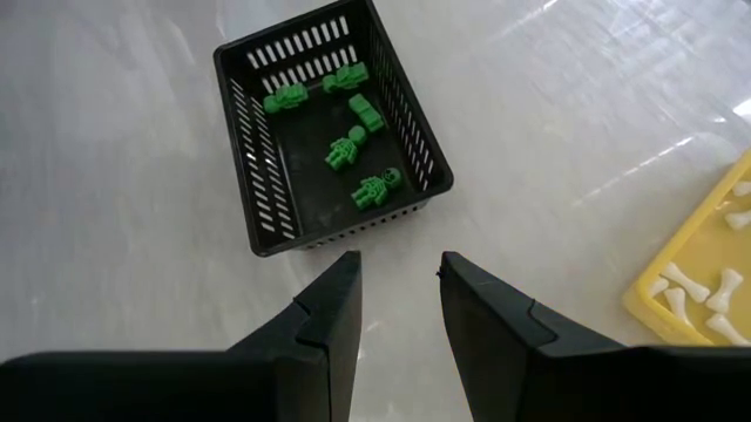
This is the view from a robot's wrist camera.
Question: In a straight line, how far is the black basket seen at <428, 148> from the fingertips (cm)? Just the number.
Answer: 11.7

